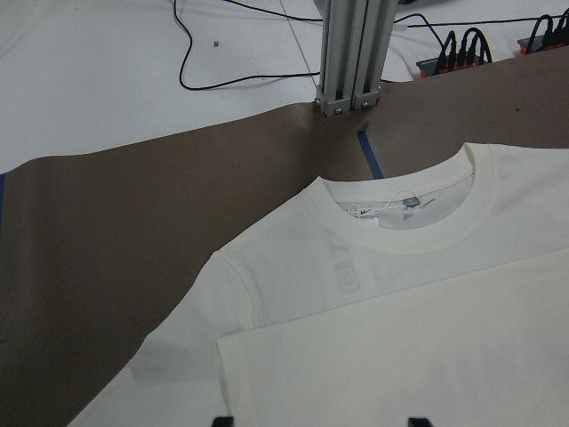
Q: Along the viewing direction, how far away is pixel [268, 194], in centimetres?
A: 43
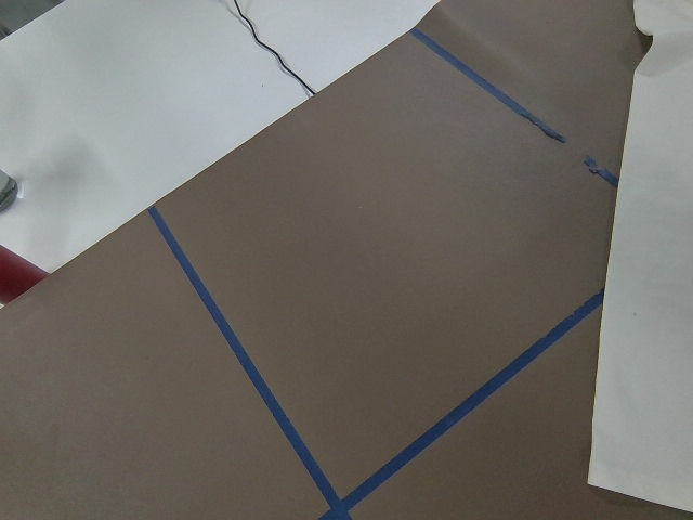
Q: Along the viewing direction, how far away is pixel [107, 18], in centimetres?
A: 96
